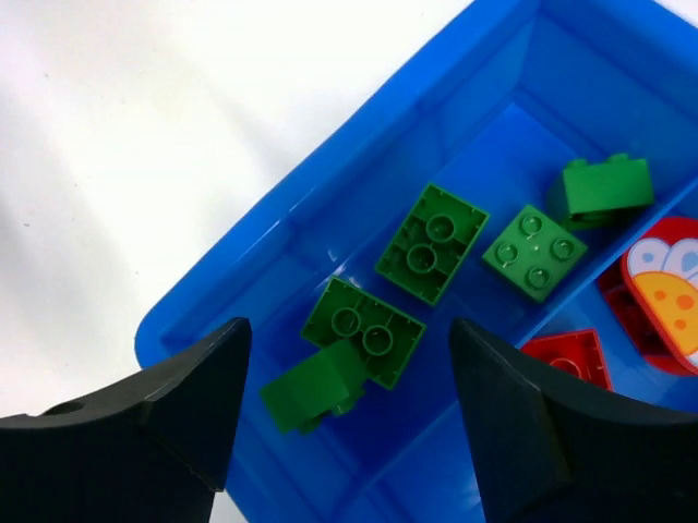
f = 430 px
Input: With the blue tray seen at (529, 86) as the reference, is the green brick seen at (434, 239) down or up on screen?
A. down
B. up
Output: A
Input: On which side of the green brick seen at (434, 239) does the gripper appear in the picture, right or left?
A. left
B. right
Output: A
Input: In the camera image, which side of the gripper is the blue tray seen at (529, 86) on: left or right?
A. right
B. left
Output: A
